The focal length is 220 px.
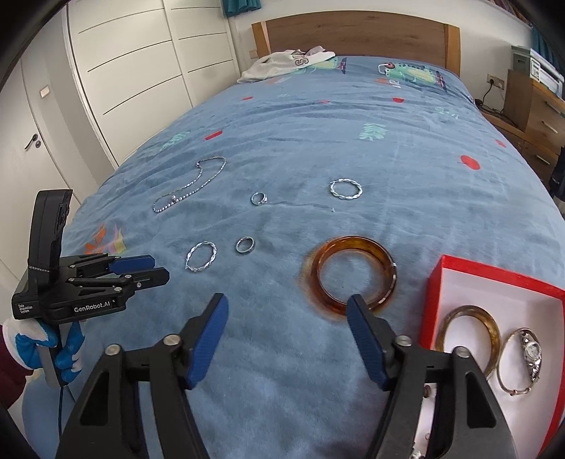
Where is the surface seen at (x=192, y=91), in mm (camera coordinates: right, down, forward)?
(-679, -1071, 1185)

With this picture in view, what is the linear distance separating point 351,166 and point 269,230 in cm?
15.7

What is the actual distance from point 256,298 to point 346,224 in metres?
0.12

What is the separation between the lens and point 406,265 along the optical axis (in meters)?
0.18

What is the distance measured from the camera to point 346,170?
0.931 ft

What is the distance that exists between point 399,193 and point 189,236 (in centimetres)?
27.0

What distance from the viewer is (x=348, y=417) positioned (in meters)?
0.11

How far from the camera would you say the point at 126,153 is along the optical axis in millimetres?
904

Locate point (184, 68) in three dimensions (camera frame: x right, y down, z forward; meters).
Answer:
(-0.714, -1.193, 1.027)

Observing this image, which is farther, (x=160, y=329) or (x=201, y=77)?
(x=201, y=77)

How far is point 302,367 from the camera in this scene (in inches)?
5.63

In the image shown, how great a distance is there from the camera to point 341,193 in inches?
10.03

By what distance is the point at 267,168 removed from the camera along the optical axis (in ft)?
1.02

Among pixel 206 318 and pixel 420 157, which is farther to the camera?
pixel 420 157

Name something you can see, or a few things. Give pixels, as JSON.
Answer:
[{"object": "silver watch", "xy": [530, 357]}, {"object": "wooden headboard", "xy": [353, 34]}, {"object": "small silver ring", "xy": [258, 198]}, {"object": "red box", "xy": [494, 282]}, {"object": "twisted silver bracelet", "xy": [201, 256]}, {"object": "grey ring", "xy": [245, 245]}]

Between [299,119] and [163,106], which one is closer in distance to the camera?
[299,119]

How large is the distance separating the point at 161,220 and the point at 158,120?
1.20 m

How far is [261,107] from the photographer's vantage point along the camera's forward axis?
0.54 meters
